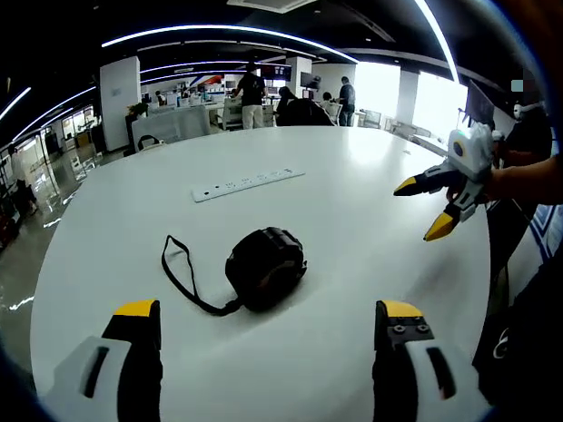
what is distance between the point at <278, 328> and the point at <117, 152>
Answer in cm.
Roughly 541.1 cm

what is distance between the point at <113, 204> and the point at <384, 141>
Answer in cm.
Roughly 146.7 cm

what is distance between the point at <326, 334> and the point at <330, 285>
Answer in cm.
Roughly 7.2 cm

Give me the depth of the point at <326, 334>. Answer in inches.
Roughly 7.1 in

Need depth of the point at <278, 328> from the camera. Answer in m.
Roughly 0.186 m

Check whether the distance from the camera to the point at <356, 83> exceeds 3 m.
Yes

